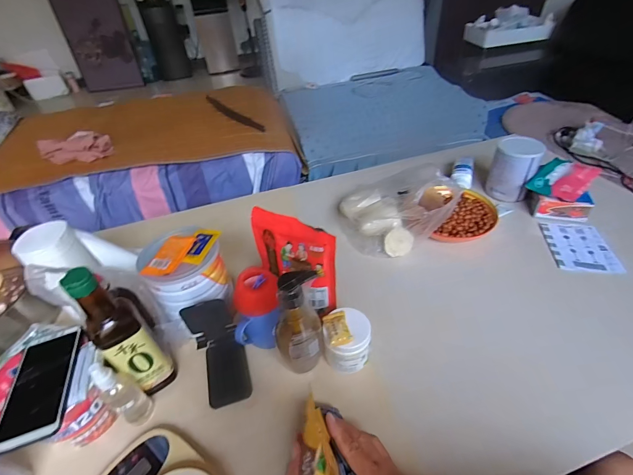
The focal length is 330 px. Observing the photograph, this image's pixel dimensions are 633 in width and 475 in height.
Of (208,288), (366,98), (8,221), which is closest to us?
(208,288)

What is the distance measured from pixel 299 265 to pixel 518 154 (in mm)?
607

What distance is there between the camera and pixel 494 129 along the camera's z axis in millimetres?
1538

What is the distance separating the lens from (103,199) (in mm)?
1244

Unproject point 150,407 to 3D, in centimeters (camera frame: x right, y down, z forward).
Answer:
(-25.6, 26.3, 51.4)

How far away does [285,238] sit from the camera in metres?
0.51

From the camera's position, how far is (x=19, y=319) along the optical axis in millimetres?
603

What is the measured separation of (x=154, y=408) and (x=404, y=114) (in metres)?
1.41

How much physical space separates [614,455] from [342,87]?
161.4 cm

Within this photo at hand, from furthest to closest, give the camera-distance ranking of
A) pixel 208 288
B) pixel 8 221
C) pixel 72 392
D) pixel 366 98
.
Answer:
pixel 366 98 → pixel 8 221 → pixel 208 288 → pixel 72 392

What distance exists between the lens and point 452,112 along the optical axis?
59.48 inches

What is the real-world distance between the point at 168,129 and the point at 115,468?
1.39 meters

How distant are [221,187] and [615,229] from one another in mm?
1402

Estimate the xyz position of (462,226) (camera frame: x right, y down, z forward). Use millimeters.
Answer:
(325, -24, 738)

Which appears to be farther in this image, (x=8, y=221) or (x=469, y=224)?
(x=8, y=221)

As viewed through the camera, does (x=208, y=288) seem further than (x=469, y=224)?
No

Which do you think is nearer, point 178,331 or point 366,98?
point 178,331

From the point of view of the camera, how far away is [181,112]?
5.315 feet

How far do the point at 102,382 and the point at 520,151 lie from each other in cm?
92.2

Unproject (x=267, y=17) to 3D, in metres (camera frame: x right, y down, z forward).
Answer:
(-0.247, -1.119, 1.694)

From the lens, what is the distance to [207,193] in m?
1.32

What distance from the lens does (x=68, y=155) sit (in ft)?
4.22

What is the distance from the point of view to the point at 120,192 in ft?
4.15
